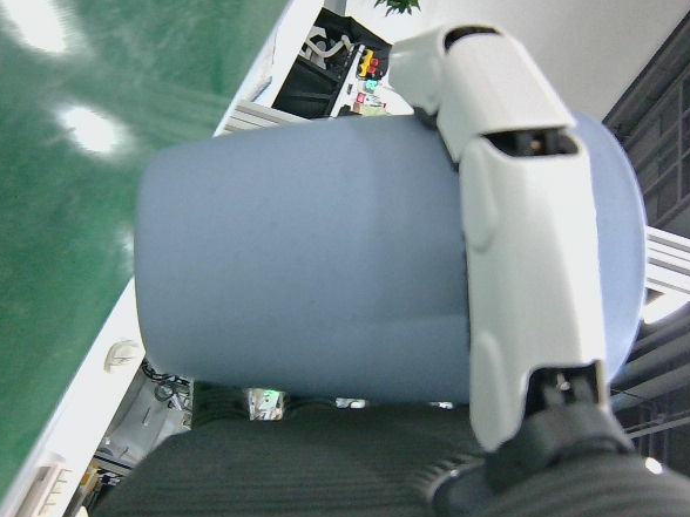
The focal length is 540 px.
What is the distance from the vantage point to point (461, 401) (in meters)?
0.132

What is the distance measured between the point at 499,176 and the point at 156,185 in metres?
0.108

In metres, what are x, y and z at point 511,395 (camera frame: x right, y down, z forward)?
(0.027, 0.023, 0.090)

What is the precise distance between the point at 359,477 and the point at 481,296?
0.043 meters

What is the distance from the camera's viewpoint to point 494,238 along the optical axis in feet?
0.301

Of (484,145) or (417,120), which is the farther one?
(417,120)

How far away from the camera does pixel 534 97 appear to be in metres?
0.098

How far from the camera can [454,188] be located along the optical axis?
11.5 cm

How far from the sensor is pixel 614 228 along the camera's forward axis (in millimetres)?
118

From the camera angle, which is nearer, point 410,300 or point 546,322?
point 546,322

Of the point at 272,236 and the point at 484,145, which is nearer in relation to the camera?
the point at 484,145

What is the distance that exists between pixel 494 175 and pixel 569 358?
3.2 centimetres

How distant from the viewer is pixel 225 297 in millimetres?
119

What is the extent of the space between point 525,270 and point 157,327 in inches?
3.35

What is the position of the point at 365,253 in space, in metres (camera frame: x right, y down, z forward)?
(0.004, -0.001, 0.114)

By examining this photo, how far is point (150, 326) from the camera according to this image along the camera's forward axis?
0.424 ft

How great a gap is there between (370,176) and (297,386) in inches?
2.15

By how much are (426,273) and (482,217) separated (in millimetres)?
24

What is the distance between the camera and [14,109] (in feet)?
0.791

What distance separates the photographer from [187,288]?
0.396ft

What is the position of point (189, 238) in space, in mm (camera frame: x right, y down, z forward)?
(-35, -4, 122)
